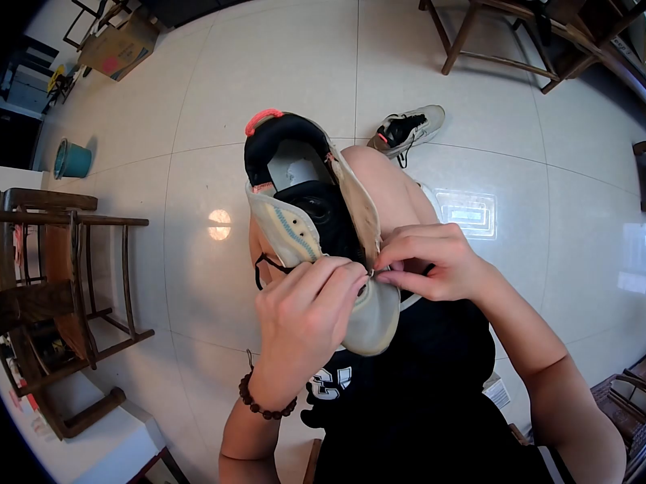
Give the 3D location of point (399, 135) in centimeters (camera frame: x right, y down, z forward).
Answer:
(23.0, -32.9, 68.7)

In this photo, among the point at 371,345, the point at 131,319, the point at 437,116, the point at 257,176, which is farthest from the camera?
the point at 131,319

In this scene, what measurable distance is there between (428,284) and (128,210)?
1.30 meters

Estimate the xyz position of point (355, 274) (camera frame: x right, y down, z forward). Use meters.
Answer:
(0.029, 0.029, 0.220)

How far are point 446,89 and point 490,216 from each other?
501 mm

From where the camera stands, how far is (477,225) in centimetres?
72.8

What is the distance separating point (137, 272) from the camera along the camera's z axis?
0.97 metres

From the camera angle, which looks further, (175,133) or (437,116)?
(175,133)

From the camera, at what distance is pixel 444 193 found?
28.83 inches

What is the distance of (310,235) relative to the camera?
236 mm

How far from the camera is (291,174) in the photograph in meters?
0.27

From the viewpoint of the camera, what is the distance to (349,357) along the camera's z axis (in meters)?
0.36

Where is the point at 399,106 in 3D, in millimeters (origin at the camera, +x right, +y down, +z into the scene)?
(261, -475, 748)

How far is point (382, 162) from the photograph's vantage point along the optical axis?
324mm

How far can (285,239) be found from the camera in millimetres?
237

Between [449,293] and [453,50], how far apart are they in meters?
0.83

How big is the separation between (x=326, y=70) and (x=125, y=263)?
1.12 metres

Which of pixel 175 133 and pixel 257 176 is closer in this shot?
pixel 257 176

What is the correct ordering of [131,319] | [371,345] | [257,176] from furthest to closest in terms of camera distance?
[131,319]
[371,345]
[257,176]

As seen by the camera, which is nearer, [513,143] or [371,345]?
[371,345]

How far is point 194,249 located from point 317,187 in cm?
84.6

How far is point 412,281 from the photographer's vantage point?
244mm

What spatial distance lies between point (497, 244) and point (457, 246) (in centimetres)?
70.5
